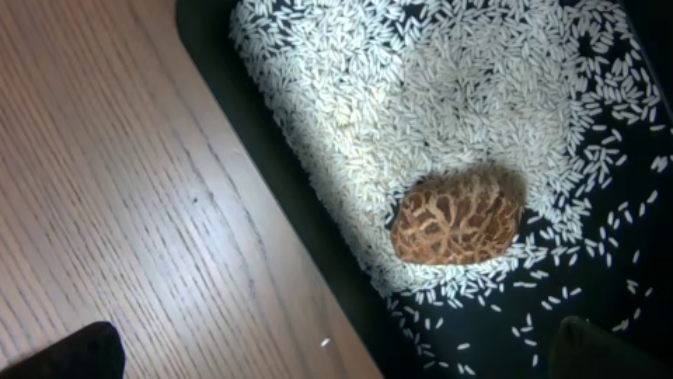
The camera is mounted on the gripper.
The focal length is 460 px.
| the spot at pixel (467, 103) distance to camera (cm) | 21.8 |
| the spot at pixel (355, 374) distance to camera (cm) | 25.7 |
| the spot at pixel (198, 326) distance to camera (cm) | 25.7 |
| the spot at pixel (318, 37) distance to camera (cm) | 21.7 |
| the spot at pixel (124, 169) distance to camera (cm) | 24.1 |
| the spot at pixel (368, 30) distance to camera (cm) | 21.5 |
